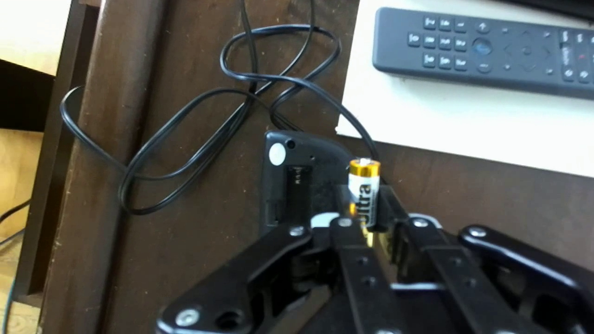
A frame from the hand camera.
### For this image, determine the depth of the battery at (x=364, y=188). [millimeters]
155 mm

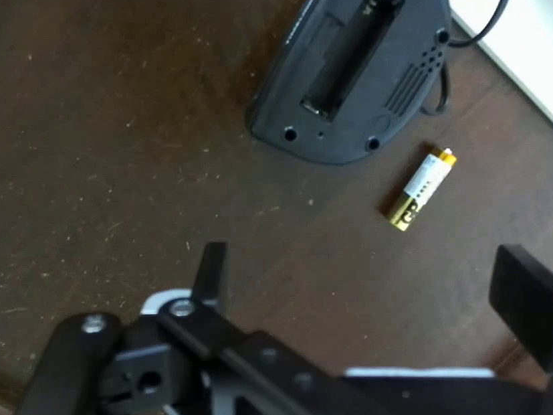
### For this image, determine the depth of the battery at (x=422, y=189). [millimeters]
266 mm

